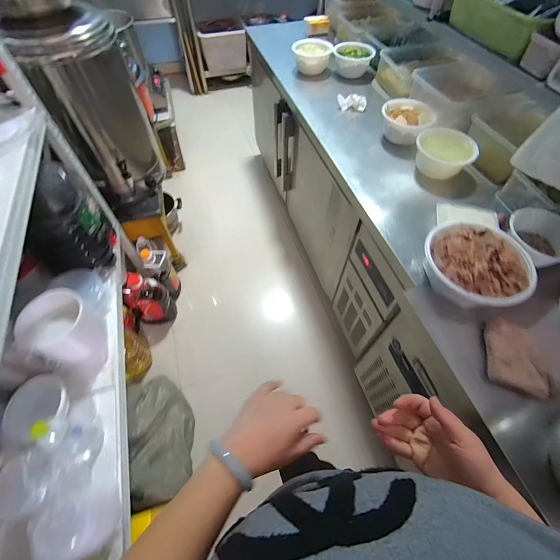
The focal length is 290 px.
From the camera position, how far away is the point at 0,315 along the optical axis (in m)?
0.52

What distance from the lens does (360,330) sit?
45.20 inches

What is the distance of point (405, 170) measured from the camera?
3.253ft

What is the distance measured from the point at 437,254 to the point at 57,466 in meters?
1.00

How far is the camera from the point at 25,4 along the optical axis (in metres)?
0.91

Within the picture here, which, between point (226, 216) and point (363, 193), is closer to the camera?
point (363, 193)

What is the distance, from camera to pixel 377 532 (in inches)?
8.85

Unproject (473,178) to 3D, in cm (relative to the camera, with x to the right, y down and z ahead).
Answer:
(65.7, -34.5, 97.9)

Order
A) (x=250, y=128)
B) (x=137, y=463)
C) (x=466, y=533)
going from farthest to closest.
(x=250, y=128)
(x=137, y=463)
(x=466, y=533)

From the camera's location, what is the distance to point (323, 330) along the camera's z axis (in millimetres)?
1588

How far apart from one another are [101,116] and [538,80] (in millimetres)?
1499

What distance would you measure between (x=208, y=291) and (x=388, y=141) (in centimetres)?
139.7

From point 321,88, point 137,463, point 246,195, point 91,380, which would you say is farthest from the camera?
point 246,195

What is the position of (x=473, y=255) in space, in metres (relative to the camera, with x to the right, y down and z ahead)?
(0.452, -0.058, 0.673)

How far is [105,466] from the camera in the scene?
779 mm

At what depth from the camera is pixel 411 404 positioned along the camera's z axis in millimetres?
372

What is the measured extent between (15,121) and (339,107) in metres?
1.12

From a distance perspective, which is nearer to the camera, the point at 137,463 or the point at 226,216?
the point at 137,463

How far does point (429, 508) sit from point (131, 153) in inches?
61.35

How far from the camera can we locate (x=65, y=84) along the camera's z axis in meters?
1.04

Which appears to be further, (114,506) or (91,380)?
(91,380)

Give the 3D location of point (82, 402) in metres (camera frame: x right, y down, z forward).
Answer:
(-0.589, 0.366, 0.859)

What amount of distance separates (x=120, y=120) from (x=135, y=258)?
24.62 inches
